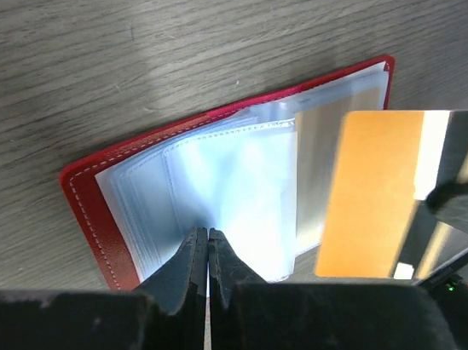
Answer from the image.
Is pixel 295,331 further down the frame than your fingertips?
yes
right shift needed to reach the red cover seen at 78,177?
no
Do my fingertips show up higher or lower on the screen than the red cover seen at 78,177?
lower
